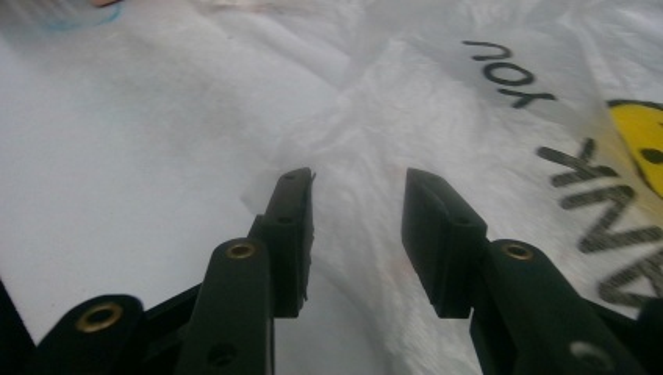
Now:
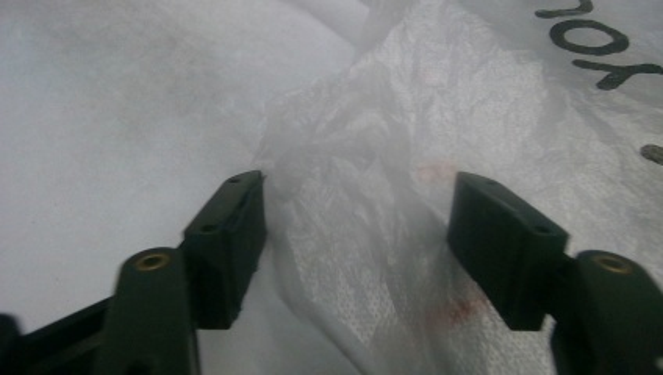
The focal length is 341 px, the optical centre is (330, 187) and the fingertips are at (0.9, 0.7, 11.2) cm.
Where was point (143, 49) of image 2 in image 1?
[182, 91]
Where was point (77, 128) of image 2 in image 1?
[137, 148]
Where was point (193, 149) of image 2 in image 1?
[224, 161]
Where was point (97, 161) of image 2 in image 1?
[155, 170]
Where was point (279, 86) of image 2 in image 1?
[286, 116]
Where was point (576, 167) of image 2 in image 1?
[496, 165]
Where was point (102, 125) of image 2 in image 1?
[156, 146]
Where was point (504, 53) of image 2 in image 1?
[449, 84]
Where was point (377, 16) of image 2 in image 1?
[356, 60]
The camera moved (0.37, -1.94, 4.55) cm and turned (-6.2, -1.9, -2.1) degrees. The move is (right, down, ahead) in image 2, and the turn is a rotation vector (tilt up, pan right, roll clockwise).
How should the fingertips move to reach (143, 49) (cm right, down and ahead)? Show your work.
In image 1: (182, 91)
Lens distortion: small
With the camera's turn undone = (182, 91) rotated by (6.2, 1.9, 2.1) degrees = (194, 46)
Disparity in x = 194 - 143 = 51 px
Pixels from centre = 194 - 330 = -136 px
Depth = (focal length × move right - pixels from centre × move ahead) / disparity = (341 × 0.37 - (-136) × 4.55) / 51 = (126.17 - (-618.8)) / 51 = 744.97 / 51 = 14.6 cm
Right of the camera = (x - centre x) × depth / focal length = (143 - 330) × 14.6 / 341 = -8.0 cm
Down from the camera = (y - centre y) × depth / focal length = (49 - 187) × 14.6 / 341 = -5.9 cm
From the fingertips = (right, down, depth) - fingertips = (-8.0, -5.9, 14.6) - (0.9, 0.7, 11.2) = (-8.9, -6.6, 3.4) cm
Would closing now pinch that exact spot? no
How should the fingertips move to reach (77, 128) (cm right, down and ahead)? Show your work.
In image 1: (137, 148)
Lens distortion: small
With the camera's turn undone = (137, 148) rotated by (6.2, 1.9, 2.1) degrees = (150, 104)
Disparity in x = 150 - 77 = 73 px
Pixels from centre = 150 - 330 = -180 px
Depth = (focal length × move right - pixels from centre × move ahead) / disparity = (341 × 0.37 - (-180) × 4.55) / 73 = (126.17 - (-819)) / 73 = 945.17 / 73 = 12.9 cm
Right of the camera = (x - centre x) × depth / focal length = (77 - 330) × 12.9 / 341 = -9.6 cm
Down from the camera = (y - centre y) × depth / focal length = (128 - 187) × 12.9 / 341 = -2.2 cm
From the fingertips = (right, down, depth) - fingertips = (-9.6, -2.2, 12.9) - (0.9, 0.7, 11.2) = (-10.5, -2.9, 1.7) cm
Would closing now pinch that exact spot? no
